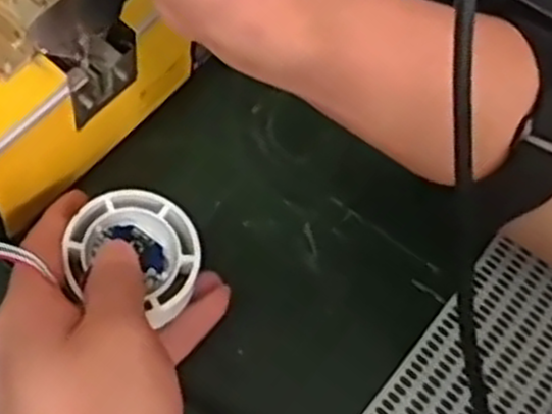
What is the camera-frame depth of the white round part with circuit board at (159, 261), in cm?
32.3
